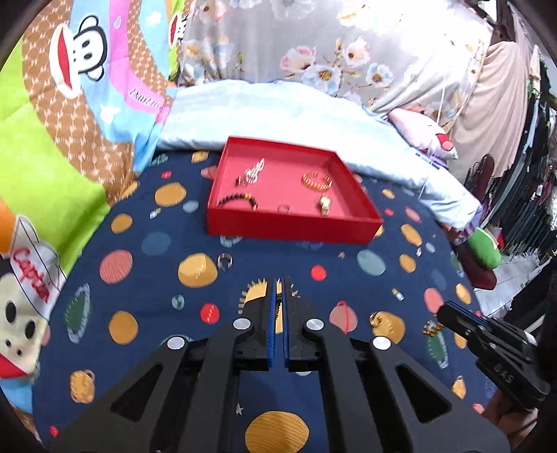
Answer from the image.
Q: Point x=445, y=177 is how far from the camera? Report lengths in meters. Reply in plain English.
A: Close to 0.70 m.
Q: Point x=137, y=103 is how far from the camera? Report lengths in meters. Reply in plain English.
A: Close to 0.39 m.
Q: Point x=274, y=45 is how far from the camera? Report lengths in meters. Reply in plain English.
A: Close to 0.81 m.
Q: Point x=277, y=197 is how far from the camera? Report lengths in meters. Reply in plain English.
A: Close to 0.36 m.
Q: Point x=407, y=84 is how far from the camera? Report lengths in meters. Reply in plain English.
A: Close to 0.88 m.
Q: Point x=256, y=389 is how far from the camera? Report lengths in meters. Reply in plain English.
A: Close to 0.15 m.
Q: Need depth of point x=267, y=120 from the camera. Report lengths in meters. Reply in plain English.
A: Somewhere near 0.56 m.
